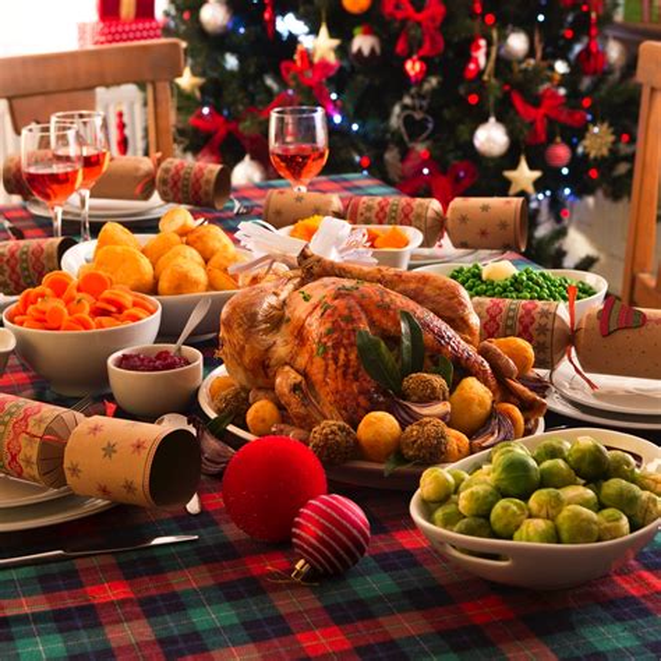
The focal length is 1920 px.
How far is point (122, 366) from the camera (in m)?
2.09
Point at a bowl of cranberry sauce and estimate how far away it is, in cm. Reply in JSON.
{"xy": [155, 380], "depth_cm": 206.2}
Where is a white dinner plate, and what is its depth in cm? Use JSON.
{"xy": [346, 469], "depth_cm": 187.3}
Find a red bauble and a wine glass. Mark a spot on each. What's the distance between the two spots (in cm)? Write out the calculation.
Red bauble: pixel (271, 485), depth ~ 179.8 cm
Wine glass: pixel (89, 154), depth ~ 270.3 cm
Offset in the image plane ~ 48.6 cm
Depth offset = 270.3 - 179.8 = 90.5 cm
Distance = sqrt(offset in the image plane**2 + depth offset**2) = sqrt(48.6**2 + 90.5**2) = 102.7 cm
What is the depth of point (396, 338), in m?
1.93
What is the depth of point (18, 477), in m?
1.85
